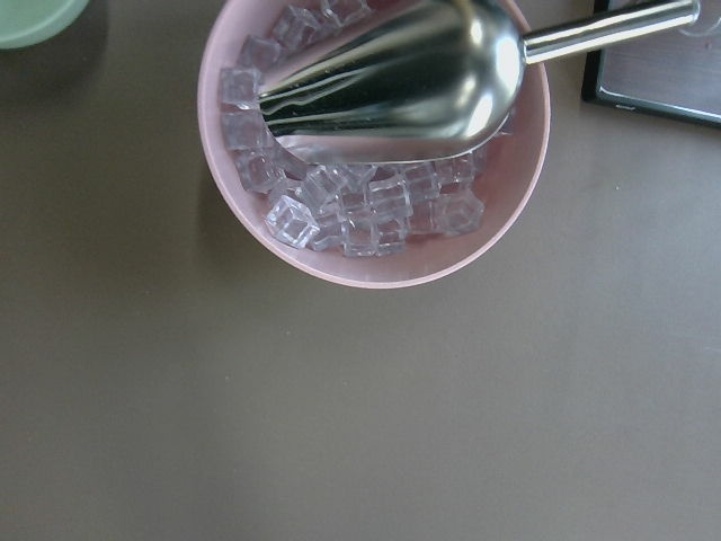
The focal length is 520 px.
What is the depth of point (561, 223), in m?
0.42
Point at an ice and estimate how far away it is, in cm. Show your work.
Pixel: (291, 222)
Edges: (272, 207), (310, 239)
Span in the image = √((310 − 272)² + (239 − 207)²) = 50 px
Real span ≈ 3.0 cm
Distance from the camera = focal length × real span / span in the image = 520 × 3.0 / 50 = 31.2 cm
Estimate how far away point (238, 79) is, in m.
0.30
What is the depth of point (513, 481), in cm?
42.4
